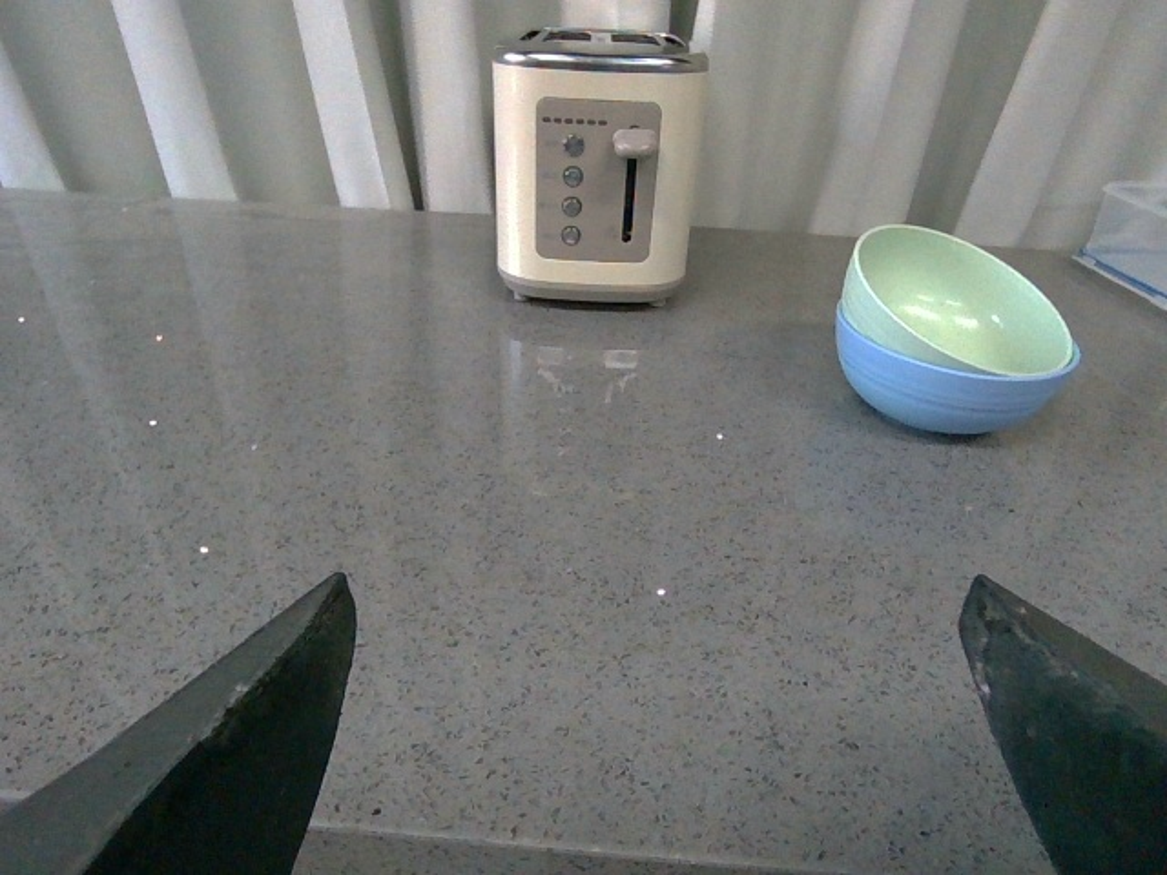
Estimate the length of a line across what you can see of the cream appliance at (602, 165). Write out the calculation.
Actual size ≈ 14.2 cm
Edges: (496, 161), (696, 170)
Size in the image = √((696 - 496)² + (170 - 161)²) = 200 px
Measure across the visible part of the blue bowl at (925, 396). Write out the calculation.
Actual size ≈ 11.2 cm
Edges: (841, 362), (1052, 396)
Size in the image = √((1052 - 841)² + (396 - 362)²) = 214 px
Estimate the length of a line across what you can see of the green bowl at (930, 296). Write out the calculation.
Actual size ≈ 13.5 cm
Edges: (849, 269), (1072, 343)
Size in the image = √((1072 - 849)² + (343 - 269)²) = 235 px
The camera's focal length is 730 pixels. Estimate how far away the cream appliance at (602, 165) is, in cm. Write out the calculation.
Distance from the camera = focal length × actual size / size in the image = 730 × 14.2 / 200 = 51.8 cm
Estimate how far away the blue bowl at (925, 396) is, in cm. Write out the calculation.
Distance from the camera = focal length × actual size / size in the image = 730 × 11.2 / 214 = 38.2 cm
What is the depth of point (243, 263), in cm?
64.6
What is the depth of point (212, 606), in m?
0.294
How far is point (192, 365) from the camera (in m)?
0.474
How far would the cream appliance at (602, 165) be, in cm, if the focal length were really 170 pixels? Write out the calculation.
Distance from the camera = focal length × actual size / size in the image = 170 × 14.2 / 200 = 12.1 cm
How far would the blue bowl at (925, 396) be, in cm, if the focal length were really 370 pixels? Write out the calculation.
Distance from the camera = focal length × actual size / size in the image = 370 × 11.2 / 214 = 19.4 cm
